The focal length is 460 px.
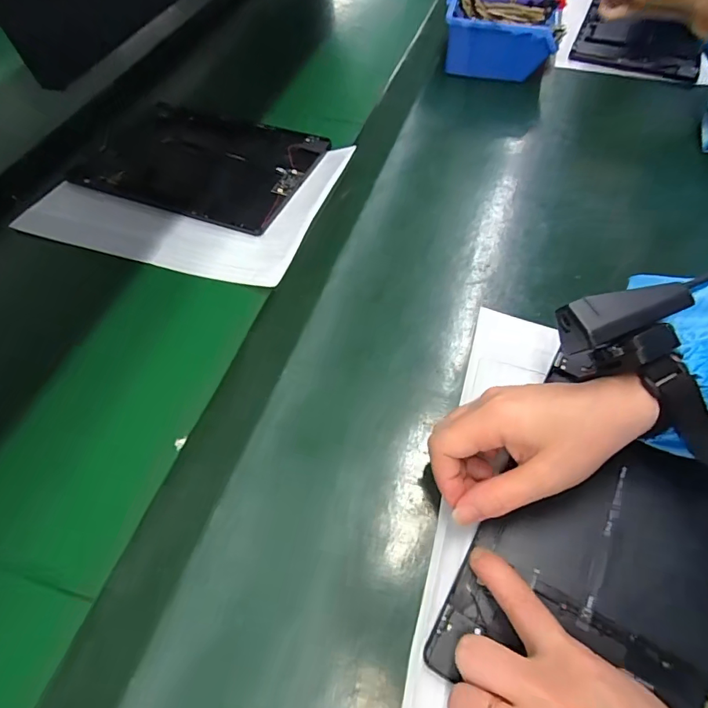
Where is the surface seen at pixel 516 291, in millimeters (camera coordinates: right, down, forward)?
(137, -53, 378)

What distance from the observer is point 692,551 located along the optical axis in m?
0.258

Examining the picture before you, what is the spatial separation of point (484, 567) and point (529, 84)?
0.528 m

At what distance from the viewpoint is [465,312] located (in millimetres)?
370

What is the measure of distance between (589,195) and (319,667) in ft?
1.485

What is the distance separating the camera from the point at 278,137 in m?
0.522

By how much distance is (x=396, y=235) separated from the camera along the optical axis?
0.419 metres

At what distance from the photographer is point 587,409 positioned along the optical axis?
241mm

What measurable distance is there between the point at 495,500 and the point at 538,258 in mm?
236

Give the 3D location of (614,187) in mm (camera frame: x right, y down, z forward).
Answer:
(262, -168, 443)

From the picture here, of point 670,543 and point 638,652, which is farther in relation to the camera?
point 670,543

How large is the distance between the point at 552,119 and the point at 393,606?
507mm

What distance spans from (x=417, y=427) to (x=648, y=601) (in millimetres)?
163

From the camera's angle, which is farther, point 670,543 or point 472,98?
point 472,98

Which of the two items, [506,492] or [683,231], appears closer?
[506,492]

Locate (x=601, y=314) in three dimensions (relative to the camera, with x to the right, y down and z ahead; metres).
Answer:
(0.140, -0.022, 0.252)

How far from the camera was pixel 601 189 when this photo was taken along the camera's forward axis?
1.447 feet

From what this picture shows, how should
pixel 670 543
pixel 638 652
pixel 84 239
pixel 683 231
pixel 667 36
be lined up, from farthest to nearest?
pixel 667 36
pixel 84 239
pixel 683 231
pixel 670 543
pixel 638 652

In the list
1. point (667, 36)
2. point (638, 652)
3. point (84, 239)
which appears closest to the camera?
point (638, 652)

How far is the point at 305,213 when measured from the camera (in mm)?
440

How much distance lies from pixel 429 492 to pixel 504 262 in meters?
0.215

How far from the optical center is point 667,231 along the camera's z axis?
1.336 feet

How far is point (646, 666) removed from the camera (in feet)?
0.761
